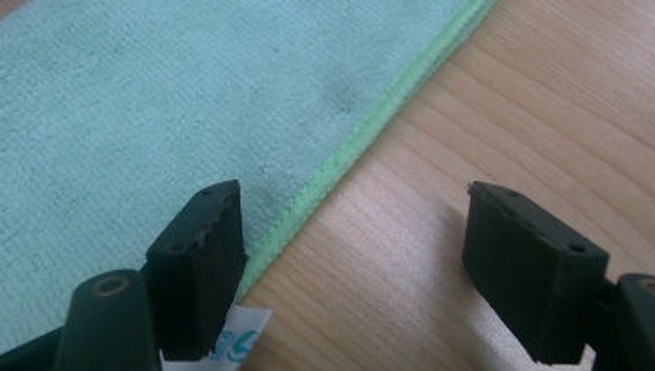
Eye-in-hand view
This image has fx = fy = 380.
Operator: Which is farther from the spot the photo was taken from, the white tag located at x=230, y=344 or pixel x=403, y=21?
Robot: The more distant is pixel x=403, y=21.
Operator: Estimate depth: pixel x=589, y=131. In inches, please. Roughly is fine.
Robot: Approximately 5 in.
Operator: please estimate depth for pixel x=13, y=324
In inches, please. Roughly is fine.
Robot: Around 3 in.
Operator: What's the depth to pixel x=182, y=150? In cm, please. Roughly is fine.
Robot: That's 10 cm.
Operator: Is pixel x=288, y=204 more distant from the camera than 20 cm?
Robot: no
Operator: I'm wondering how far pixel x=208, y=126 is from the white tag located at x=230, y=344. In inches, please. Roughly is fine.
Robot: I get 2 in.
